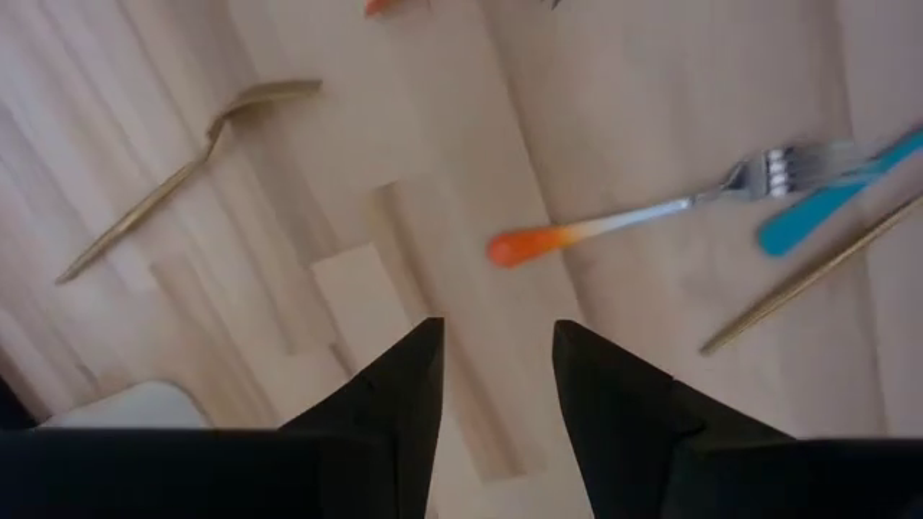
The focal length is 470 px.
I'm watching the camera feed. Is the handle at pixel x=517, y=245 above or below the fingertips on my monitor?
In the image, the handle at pixel x=517, y=245 is above the fingertips.
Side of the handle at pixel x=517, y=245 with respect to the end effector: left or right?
Right!
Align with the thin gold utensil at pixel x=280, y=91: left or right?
Left, judging by the image.
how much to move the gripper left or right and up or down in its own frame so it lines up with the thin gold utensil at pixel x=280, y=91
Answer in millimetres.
Move the gripper 101 millimetres left and 57 millimetres up.
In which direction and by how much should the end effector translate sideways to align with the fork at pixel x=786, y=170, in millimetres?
Probably 140 millimetres right.
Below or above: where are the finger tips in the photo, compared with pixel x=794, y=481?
In the photo, the finger tips are above pixel x=794, y=481.
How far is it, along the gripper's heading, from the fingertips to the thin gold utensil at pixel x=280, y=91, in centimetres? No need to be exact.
15 centimetres along the approach axis.
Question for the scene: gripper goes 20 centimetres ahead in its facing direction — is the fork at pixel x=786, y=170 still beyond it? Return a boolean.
False
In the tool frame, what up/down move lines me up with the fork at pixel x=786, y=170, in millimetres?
The up/down move of the end effector in its own frame that lines it up with the fork at pixel x=786, y=170 is 22 millimetres up.
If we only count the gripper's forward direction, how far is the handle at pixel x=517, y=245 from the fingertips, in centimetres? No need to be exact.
Approximately 13 centimetres.
